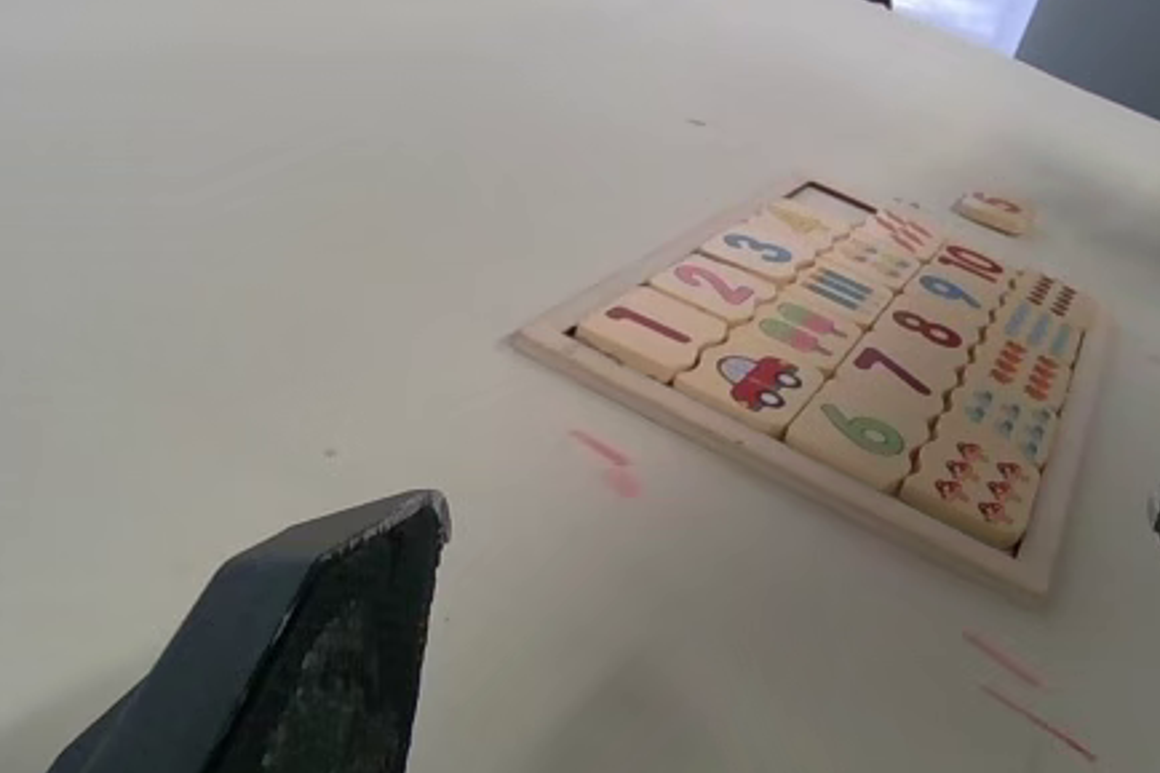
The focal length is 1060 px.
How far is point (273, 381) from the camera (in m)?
0.20
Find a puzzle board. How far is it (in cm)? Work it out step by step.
Position in the image: (861, 351)
Edges: (660, 249), (1081, 459)
Apparent size = sqrt((1081 - 660)^2 + (459 - 249)^2) = 470 px
True size ≈ 13.0 cm
Depth = focal length * true size / apparent size = 1060 * 13.0 / 470 = 29.3 cm
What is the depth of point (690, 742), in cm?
16.1
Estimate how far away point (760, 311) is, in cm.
29.0
